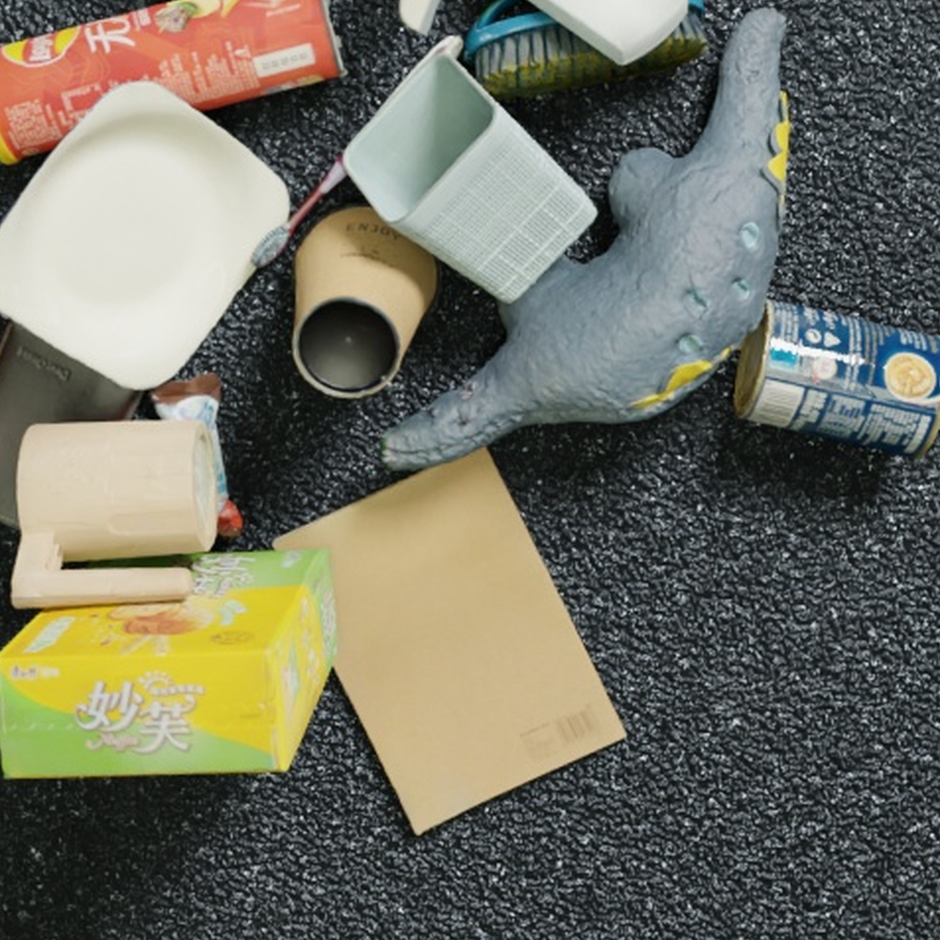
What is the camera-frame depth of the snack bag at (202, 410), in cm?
112.7
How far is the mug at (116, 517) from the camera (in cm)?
106.3
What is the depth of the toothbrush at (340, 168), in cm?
109.8
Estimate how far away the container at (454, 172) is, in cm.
104.7
